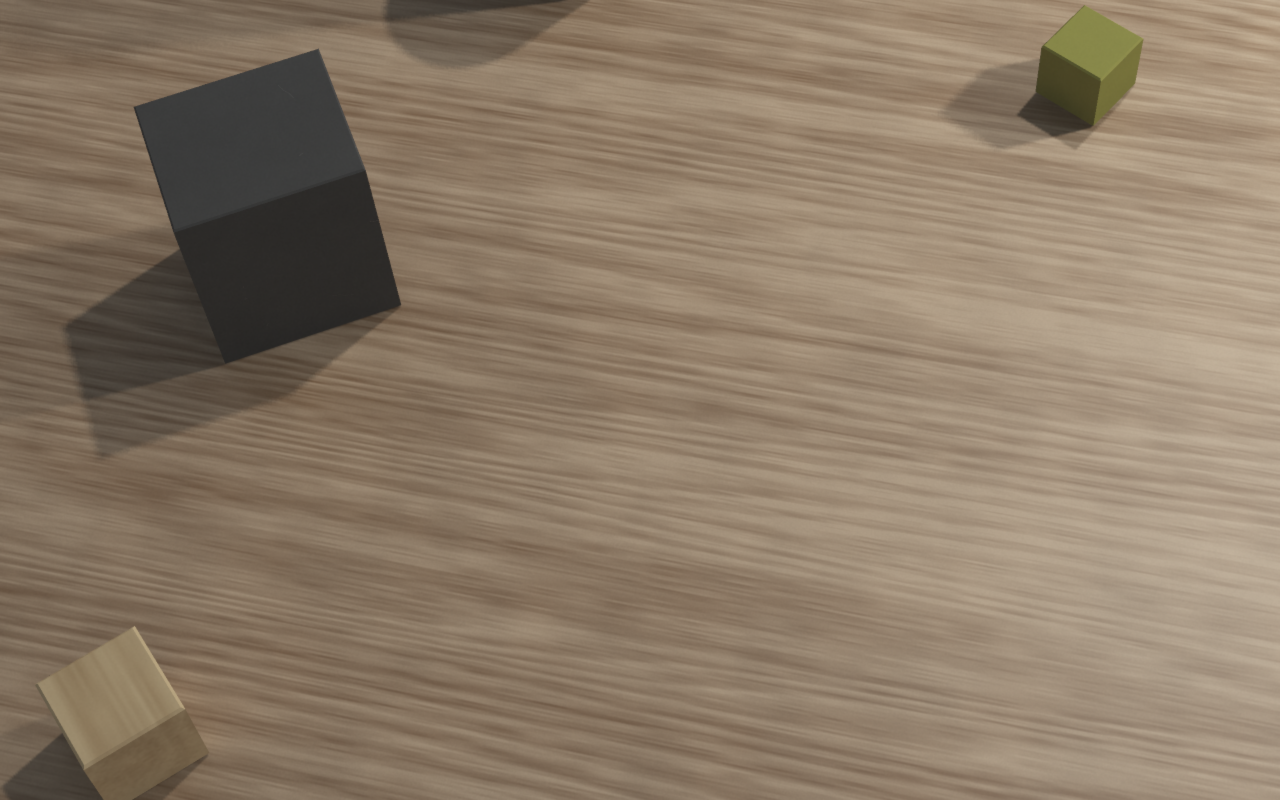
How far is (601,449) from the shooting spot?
943 mm

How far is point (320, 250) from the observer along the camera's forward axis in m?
0.938

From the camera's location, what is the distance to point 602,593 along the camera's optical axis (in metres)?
0.906

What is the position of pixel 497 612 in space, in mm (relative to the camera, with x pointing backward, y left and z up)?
(-904, 58, -86)

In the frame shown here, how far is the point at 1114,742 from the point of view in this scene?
0.857 metres

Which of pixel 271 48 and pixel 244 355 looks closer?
pixel 244 355

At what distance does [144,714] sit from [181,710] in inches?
0.54

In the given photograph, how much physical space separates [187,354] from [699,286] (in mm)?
227

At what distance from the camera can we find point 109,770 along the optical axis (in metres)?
0.843

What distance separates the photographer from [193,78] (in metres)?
1.069

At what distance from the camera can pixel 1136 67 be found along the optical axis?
101.9cm

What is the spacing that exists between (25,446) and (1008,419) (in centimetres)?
42.0

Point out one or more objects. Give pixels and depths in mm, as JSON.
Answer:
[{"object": "cube", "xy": [1088, 65], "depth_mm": 997}, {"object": "block", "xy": [122, 718], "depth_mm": 841}]

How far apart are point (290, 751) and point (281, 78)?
27.9cm

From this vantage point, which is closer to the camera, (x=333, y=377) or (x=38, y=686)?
(x=38, y=686)

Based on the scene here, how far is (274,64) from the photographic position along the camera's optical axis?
941mm

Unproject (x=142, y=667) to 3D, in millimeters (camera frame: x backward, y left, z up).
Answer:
(-852, 190, -102)
